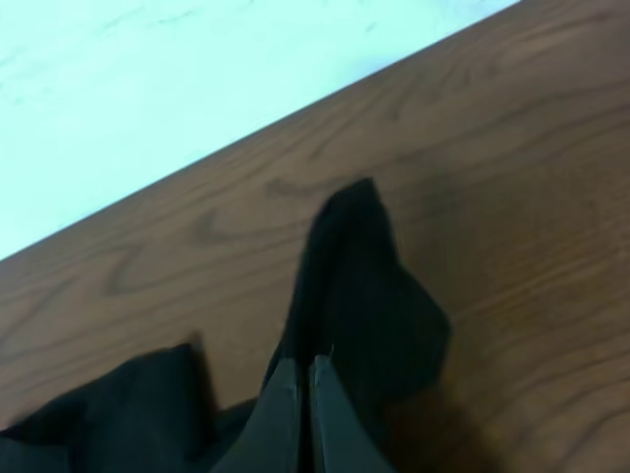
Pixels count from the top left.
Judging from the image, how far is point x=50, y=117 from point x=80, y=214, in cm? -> My estimate is 11.8 centimeters.
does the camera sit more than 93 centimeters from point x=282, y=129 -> No.
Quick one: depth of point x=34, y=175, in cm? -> Approximately 36.8 centimeters.
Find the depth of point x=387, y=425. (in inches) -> 9.9 inches, roughly.
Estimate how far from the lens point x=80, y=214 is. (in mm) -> I'd estimate 419 millimeters.
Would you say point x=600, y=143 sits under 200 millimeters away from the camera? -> No.
